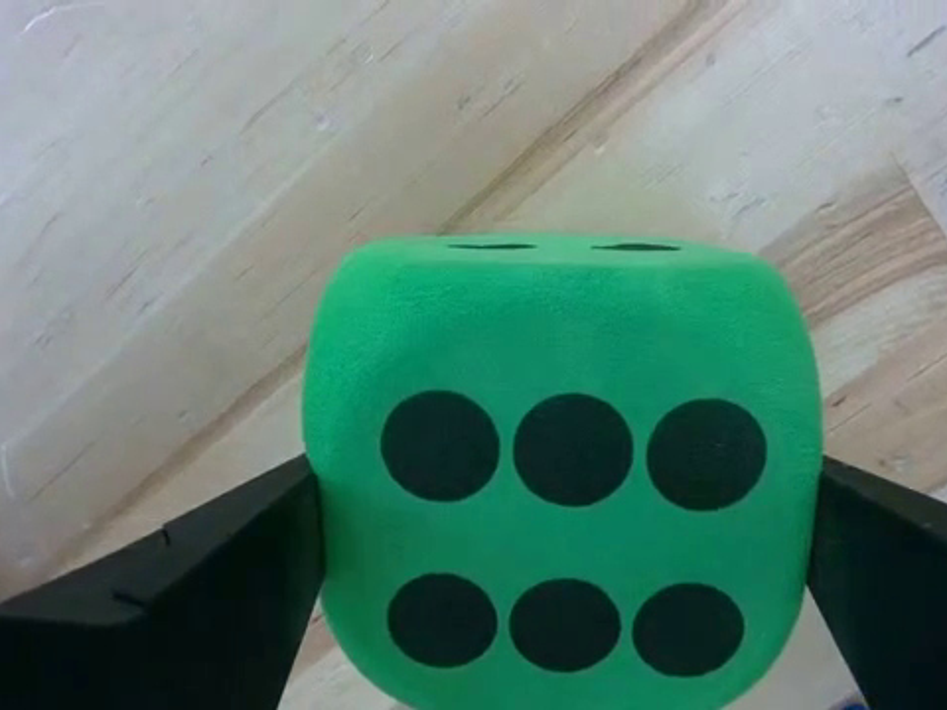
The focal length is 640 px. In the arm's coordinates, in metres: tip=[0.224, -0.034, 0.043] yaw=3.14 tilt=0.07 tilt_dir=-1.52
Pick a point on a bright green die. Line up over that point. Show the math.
Bright green die: at (561, 492)
Where the gripper would land: (563, 471)
Offset right in the image: about -0.001 m
Offset up in the image: about 0.005 m, ignoring height (the point only appears below the landing spot because of the viewpoint)
Image right, in the arm's axes = (cos(yaw), sin(yaw)) = (cos(3.14), sin(3.14)) = (-1.000, 0.002)
Image up, in the arm's axes = (-sin(yaw), cos(yaw)) = (-0.002, -1.000)
Move = offset right * image right + offset up * image up = -0.001 * (-1.000, 0.002) + 0.005 * (-0.002, -1.000) = (0.001, -0.005) m
Goal = tip + move = (0.224, -0.034) + (0.001, -0.005) = (0.225, -0.039) m
Distance to move = sqrt(0.001^2 + (-0.005)^2) = 0.005 m
Lined up before moving (within 0.02 m)? 0.005 < 0.02, so yes
